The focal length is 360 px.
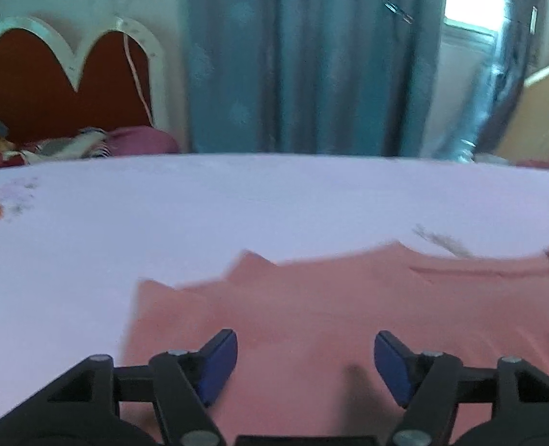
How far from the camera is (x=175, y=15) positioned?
111.0 centimetres

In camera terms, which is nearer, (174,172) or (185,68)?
(174,172)

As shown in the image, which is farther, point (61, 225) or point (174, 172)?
point (174, 172)

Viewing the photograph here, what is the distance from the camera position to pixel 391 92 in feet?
3.594

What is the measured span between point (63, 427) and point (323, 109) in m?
1.222

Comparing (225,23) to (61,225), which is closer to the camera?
(61,225)

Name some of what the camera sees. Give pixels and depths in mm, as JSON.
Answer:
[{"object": "pale floral bedsheet", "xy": [219, 210], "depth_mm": 335}, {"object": "red scalloped headboard", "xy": [60, 80], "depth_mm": 1177}]

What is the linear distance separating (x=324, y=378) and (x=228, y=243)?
14.9 cm

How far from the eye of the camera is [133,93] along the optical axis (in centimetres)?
120.4

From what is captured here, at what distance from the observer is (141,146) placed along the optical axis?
1188 mm

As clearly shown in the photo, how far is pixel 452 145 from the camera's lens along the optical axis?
118.3 cm

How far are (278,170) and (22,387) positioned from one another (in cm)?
33.1

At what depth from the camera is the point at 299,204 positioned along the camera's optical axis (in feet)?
1.118

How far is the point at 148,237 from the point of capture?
298 mm

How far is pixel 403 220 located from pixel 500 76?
1098mm

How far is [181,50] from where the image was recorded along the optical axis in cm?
116.9

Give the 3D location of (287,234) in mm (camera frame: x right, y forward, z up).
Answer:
(11, 298, -10)

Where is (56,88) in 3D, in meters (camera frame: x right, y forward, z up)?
(-0.888, 1.192, 0.556)
